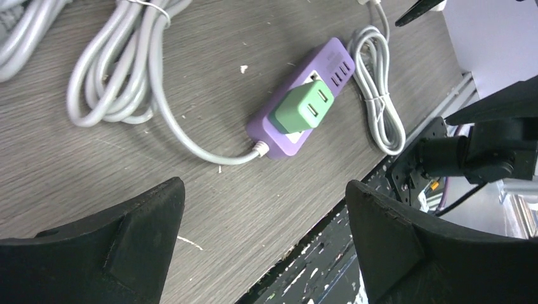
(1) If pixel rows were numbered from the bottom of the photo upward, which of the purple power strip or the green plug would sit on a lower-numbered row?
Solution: the green plug
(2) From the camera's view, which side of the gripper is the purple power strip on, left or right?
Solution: right
